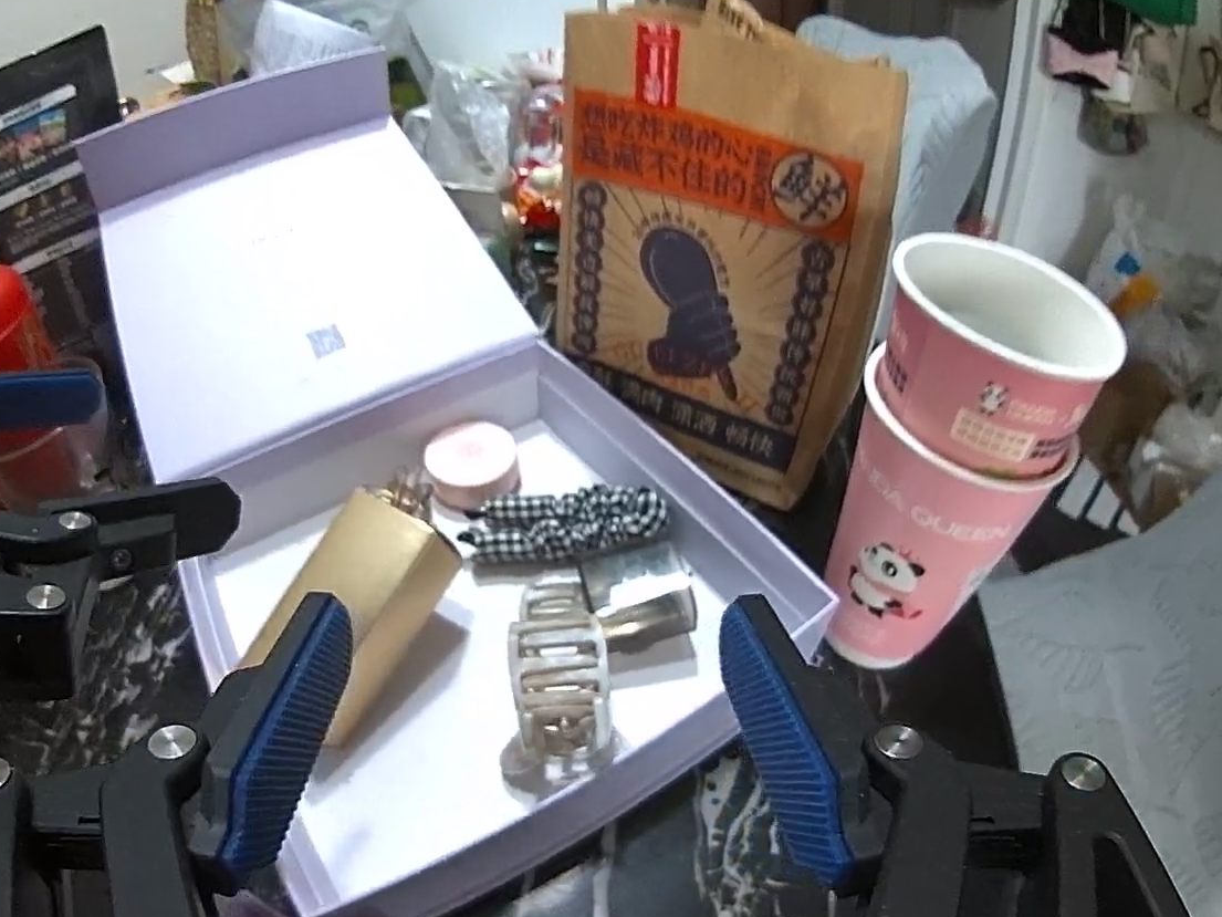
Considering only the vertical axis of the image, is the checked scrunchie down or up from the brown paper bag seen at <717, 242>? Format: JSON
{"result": "down"}

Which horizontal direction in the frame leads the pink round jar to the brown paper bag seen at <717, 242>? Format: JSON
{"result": "right"}

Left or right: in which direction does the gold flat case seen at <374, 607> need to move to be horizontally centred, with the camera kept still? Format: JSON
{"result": "right"}

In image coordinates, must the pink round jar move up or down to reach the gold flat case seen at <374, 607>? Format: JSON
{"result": "down"}

